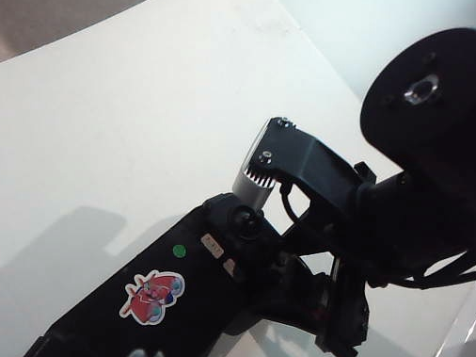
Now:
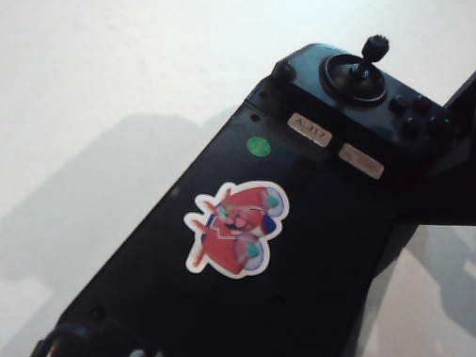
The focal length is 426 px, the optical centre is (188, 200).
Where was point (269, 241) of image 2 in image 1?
[166, 308]
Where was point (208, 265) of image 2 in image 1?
[130, 314]
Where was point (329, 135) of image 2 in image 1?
[222, 251]
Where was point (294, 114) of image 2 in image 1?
[207, 234]
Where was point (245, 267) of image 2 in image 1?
[149, 320]
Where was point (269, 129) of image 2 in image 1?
[189, 241]
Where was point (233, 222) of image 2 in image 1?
[151, 293]
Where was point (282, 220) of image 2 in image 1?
[177, 297]
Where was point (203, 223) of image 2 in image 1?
[134, 291]
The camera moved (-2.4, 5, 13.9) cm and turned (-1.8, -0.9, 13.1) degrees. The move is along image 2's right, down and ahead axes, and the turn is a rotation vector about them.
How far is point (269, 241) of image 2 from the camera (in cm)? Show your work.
Same point in image 1: (166, 308)
Lens distortion: small
With the camera's turn undone = (166, 308) rotated by (1.8, 0.9, -13.1) degrees = (196, 295)
Parallax in x = 196 - 269 = -73 px
Pixels from centre = 196 - 188 = 8 px
Depth = (focal length × move right - pixels from centre × move ahead) / parallax = (426 × (-2.4) - 8 × 13.9) / (-73) = (-1022.4 - 111.2) / (-73) = -1133.6 / (-73) = 15.5 cm
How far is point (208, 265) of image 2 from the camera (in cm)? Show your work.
Same point in image 1: (130, 314)
Lens distortion: small
With the camera's turn undone = (130, 314) rotated by (1.8, 0.9, -13.1) degrees = (163, 309)
Parallax in x = 163 - 208 = -45 px
Pixels from centre = 163 - 188 = -25 px
Depth = (focal length × move right - pixels from centre × move ahead) / parallax = (426 × (-2.4) - (-25) × 13.9) / (-45) = (-1022.4 - (-347.5)) / (-45) = -674.9 / (-45) = 15.0 cm
